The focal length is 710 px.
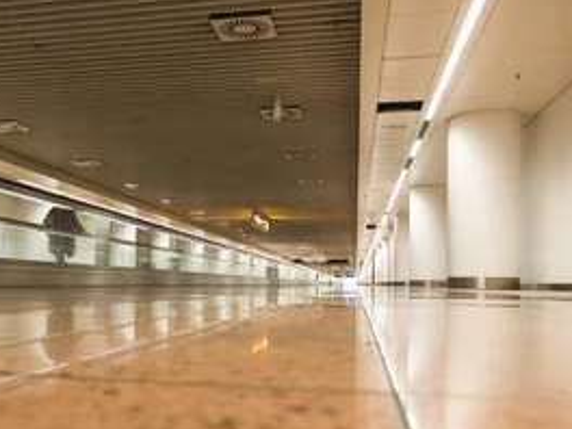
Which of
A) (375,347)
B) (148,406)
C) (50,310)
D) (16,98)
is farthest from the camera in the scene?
(16,98)

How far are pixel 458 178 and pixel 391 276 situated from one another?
788 inches

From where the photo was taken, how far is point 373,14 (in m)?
8.45

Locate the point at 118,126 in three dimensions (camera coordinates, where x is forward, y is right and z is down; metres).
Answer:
(13.77, -3.30, -1.70)

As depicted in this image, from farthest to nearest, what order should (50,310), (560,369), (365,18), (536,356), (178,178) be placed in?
1. (178,178)
2. (365,18)
3. (50,310)
4. (536,356)
5. (560,369)

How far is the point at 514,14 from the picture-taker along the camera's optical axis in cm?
962

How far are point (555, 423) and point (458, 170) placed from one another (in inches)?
543

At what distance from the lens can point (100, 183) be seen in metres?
19.8

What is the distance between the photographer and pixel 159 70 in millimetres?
10614

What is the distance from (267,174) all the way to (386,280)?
749 inches

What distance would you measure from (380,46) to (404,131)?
16.6 feet

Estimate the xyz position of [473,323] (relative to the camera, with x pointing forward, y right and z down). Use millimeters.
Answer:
(2918, 738, 444)

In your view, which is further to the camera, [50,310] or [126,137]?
[126,137]

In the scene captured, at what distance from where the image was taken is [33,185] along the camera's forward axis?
725 inches

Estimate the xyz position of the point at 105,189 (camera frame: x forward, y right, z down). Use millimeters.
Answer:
(20728, -5395, -736)

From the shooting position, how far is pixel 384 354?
1.58m

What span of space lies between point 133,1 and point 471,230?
7998mm

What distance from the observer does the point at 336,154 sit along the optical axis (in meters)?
17.1

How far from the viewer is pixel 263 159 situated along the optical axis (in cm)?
1717

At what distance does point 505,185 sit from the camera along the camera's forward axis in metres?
13.8

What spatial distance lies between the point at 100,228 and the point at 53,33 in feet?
29.2

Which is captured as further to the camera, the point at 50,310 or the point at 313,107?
the point at 313,107
